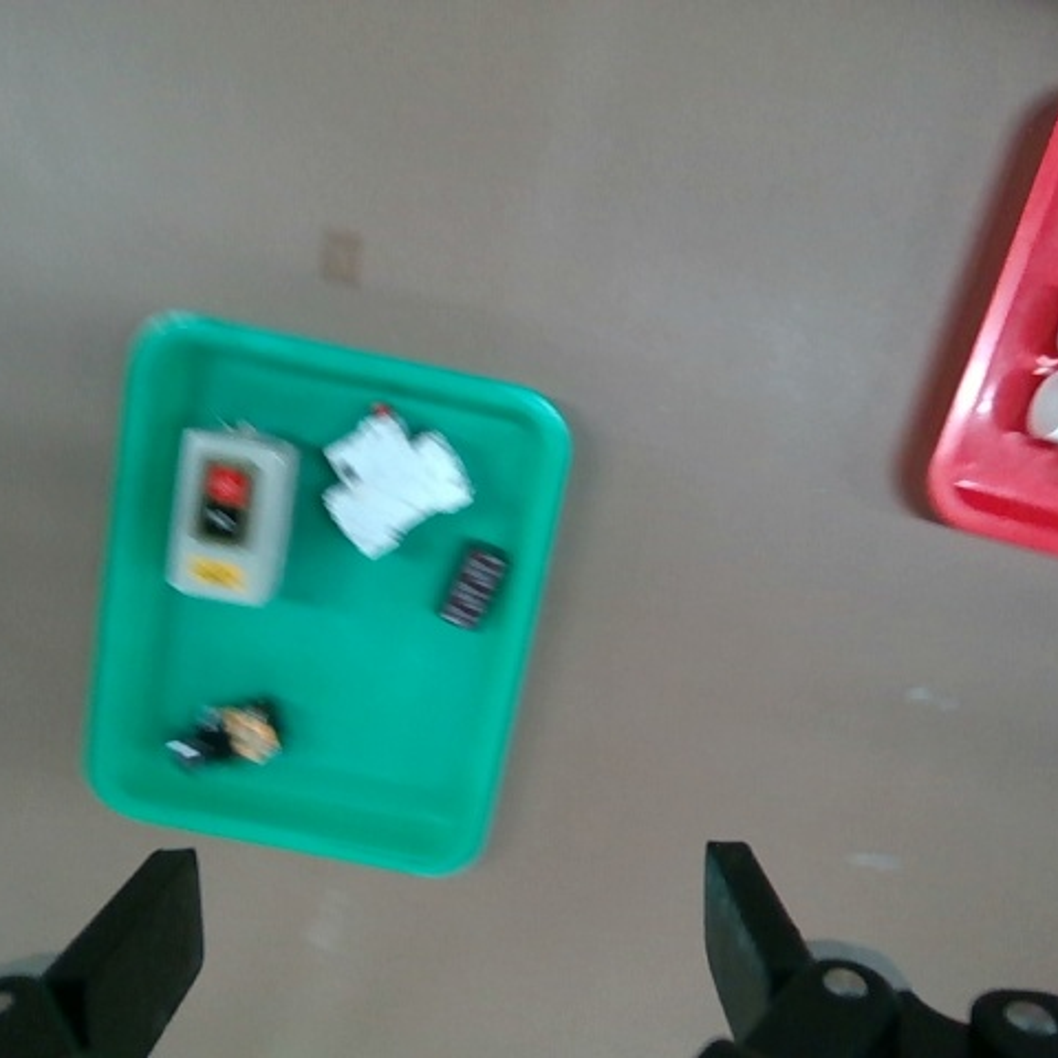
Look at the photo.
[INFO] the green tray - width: 10.4 in.
